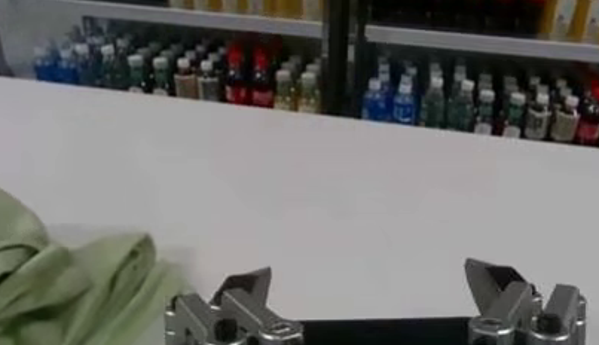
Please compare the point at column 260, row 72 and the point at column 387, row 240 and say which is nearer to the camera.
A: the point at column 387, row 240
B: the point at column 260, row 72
A

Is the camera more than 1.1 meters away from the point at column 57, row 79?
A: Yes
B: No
A

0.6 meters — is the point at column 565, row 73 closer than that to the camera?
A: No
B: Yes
A

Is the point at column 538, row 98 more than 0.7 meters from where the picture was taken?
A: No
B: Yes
B

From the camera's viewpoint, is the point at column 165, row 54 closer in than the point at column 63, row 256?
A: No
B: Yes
A

